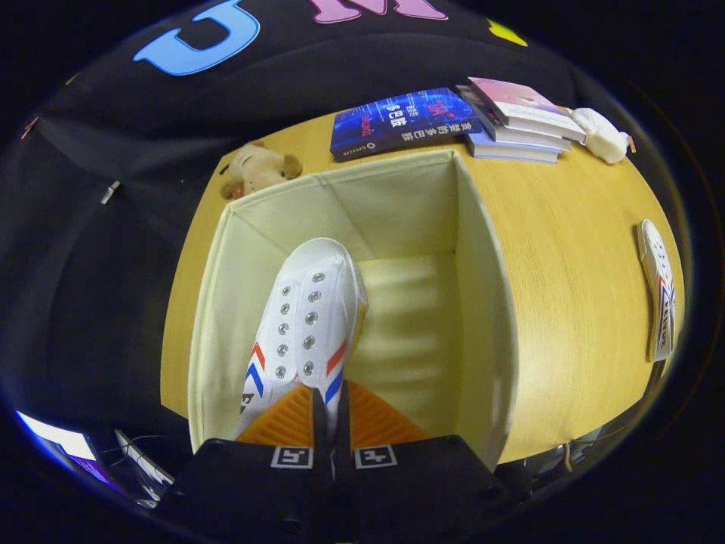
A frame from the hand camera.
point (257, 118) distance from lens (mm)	557
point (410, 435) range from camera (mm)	78
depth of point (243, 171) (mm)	418
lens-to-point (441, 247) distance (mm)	276
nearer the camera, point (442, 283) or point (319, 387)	point (319, 387)
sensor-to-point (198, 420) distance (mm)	121
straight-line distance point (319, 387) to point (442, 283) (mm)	206
